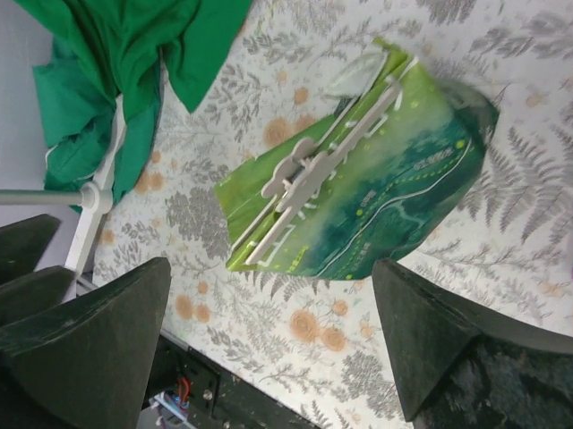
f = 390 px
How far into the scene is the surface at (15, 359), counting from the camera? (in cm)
5.9 cm

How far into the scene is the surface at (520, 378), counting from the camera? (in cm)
6.2 cm

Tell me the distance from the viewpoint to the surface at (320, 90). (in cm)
44.6 cm

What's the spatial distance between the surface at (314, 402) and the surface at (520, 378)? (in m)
0.455 m

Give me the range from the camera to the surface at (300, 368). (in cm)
47.9 cm

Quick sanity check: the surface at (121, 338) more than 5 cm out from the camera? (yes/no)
Yes

